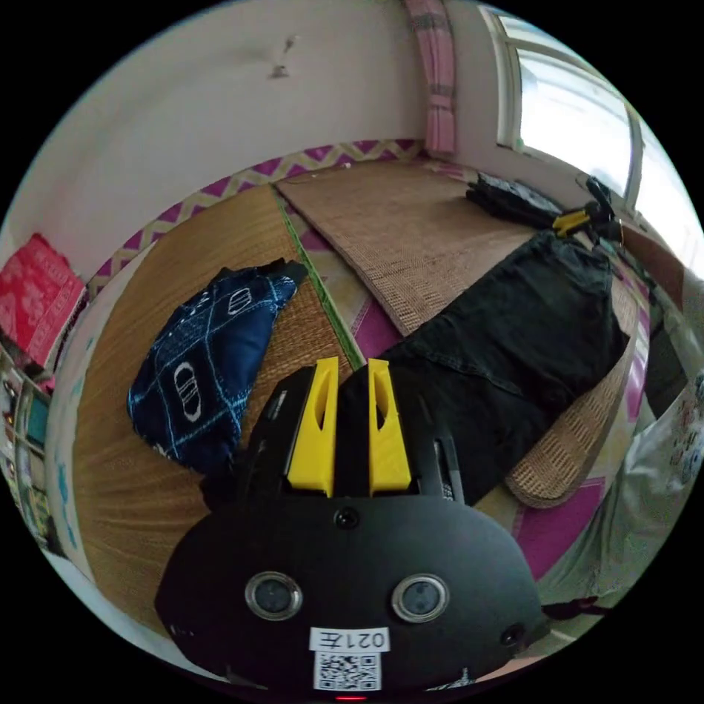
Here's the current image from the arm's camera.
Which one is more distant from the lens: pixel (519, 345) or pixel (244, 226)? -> Pixel (244, 226).
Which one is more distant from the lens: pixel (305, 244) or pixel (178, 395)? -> Pixel (305, 244).
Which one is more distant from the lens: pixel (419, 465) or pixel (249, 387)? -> Pixel (249, 387).
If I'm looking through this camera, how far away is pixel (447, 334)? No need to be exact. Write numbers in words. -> Twenty-nine centimetres.
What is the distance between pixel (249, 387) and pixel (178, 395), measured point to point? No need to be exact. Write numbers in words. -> Twelve centimetres.
